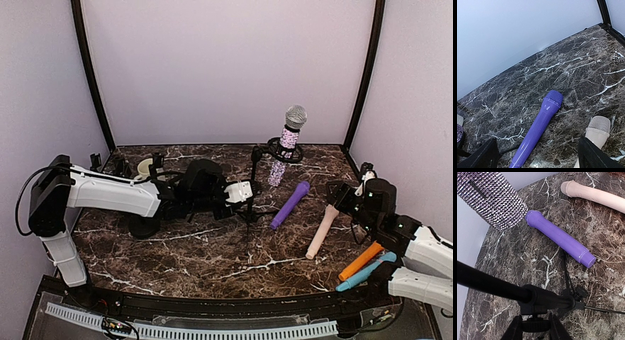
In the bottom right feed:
Q1. How far are you from the knurled knob at (x=536, y=325)? Measure from the fingertips. In inches, please. Use a full sentence.
A1. Measured at the fingertips, my distance to the knurled knob at (x=536, y=325) is 0.7 in.

